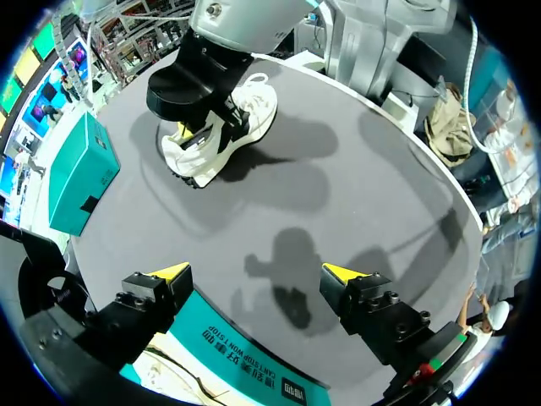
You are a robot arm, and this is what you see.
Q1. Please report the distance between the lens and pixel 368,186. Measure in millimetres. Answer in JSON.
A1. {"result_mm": 323}

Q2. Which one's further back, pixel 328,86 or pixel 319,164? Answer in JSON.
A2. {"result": "pixel 328,86"}

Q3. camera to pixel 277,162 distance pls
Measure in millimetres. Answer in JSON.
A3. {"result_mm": 354}

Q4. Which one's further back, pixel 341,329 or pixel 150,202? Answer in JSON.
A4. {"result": "pixel 150,202"}

